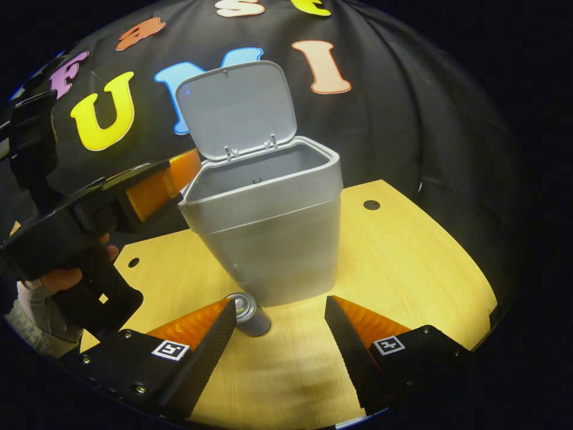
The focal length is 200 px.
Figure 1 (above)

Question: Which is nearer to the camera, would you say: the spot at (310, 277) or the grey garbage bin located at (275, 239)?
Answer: The grey garbage bin located at (275, 239)

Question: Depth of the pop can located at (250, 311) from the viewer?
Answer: About 24.5 centimetres

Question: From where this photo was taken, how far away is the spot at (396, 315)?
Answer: About 27.3 centimetres

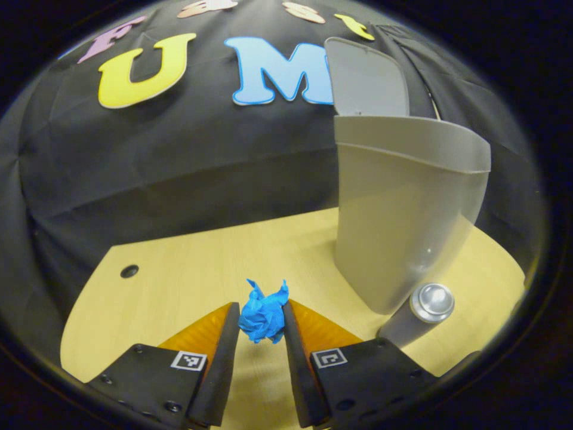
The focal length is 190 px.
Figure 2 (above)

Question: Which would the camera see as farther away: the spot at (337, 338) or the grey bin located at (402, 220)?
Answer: The grey bin located at (402, 220)

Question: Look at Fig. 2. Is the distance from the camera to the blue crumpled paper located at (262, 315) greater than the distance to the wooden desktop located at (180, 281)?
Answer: No

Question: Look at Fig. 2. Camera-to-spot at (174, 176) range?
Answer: About 44.6 centimetres

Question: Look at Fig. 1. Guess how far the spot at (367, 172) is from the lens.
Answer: About 67.4 centimetres

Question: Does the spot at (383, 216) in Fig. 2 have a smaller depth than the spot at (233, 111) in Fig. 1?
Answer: Yes

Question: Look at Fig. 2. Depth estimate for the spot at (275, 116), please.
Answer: About 46.9 centimetres

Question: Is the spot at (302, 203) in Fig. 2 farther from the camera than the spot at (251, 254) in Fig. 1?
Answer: Yes

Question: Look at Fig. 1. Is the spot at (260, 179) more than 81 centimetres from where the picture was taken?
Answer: No

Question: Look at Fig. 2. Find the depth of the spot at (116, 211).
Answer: About 41.5 centimetres

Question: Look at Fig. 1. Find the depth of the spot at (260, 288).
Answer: About 29.9 centimetres

